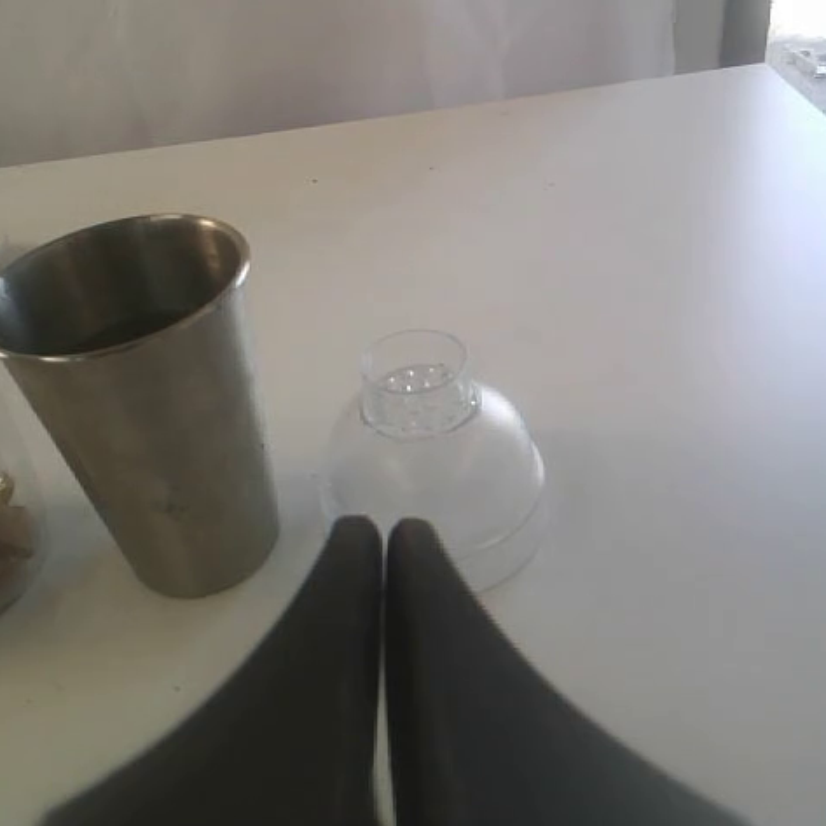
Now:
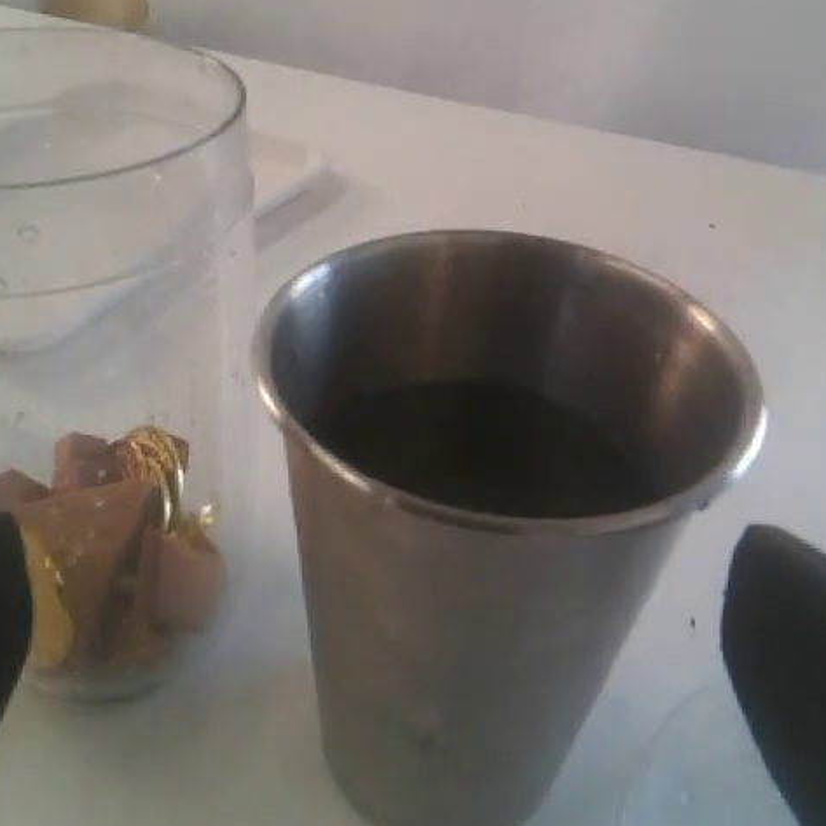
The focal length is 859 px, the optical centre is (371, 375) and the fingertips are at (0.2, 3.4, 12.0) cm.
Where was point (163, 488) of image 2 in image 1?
out of view
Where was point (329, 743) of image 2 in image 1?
[136, 567]
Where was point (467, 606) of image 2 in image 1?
[143, 403]
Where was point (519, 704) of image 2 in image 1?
[205, 456]
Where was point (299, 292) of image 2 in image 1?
out of view
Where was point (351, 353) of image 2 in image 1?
[40, 325]
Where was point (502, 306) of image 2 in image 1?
[113, 268]
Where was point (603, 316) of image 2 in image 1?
[165, 250]
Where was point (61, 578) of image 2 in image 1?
out of view
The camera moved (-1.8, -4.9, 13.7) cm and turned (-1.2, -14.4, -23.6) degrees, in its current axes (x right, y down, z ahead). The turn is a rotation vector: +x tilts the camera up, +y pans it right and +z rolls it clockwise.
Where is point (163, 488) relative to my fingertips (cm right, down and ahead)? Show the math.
Match in image 1: out of view, so can't triangulate
Depth ≈ 20.5 cm
Right of the camera = (x - centre x) × depth / focal length = (163 - 371) × 20.5 / 859 = -5.0 cm
Down from the camera = (y - centre y) × depth / focal length = (488 - 375) × 20.5 / 859 = 2.7 cm
Offset = (right, down, depth) - fingertips = (-5.0, 2.7, 20.5) - (0.2, 3.4, 12.0) = (-5.2, -0.7, 8.5) cm
Would the fingertips close on that exact spot? no
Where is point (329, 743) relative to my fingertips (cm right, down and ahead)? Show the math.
Match in image 1: (136, 567)
Lens distortion: small
With the camera's turn undone = (136, 567) rotated by (1.2, 14.4, 23.6) degrees = (302, 478)
Shift in y = 478 - 743 = -265 px
Pixels from centre = 478 - 375 = 103 px
Depth = (focal length × move down - pixels from centre × move ahead) / shift = (859 × (-4.9) - 103 × 13.7) / (-265) = (-4209.1 - 1411.1) / (-265) = -5620.2 / (-265) = 21.2 cm
Right of the camera = (x - centre x) × depth / focal length = (329 - 371) × 21.2 / 859 = -1.0 cm
Down from the camera = (y - centre y) × depth / focal length = (743 - 375) × 21.2 / 859 = 9.1 cm
Offset = (right, down, depth) - fingertips = (-1.0, 9.1, 21.2) - (0.2, 3.4, 12.0) = (-1.2, 5.7, 9.2) cm
Would the fingertips close on that exact spot? no
